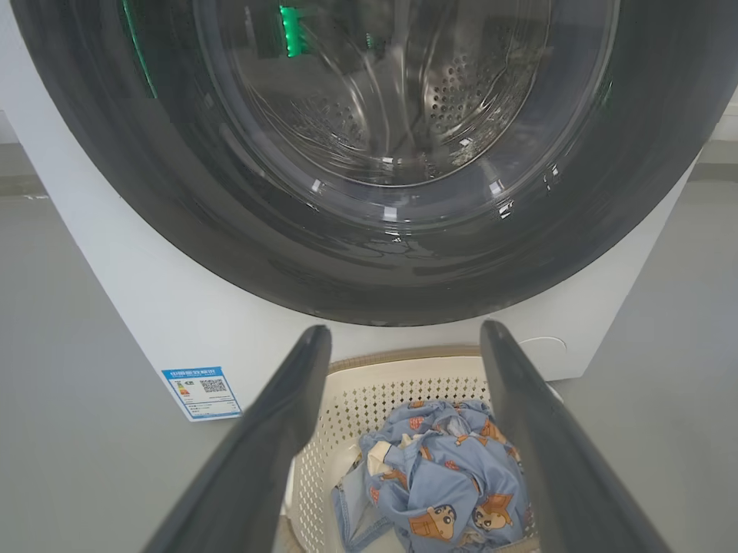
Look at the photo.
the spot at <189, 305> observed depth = 15.6 inches
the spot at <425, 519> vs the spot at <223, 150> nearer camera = The spot at <223, 150>
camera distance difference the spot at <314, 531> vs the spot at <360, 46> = 2.8 inches
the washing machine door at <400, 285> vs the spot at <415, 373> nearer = The washing machine door at <400, 285>
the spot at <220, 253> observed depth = 13.0 inches
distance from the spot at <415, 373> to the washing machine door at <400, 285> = 6.5 inches
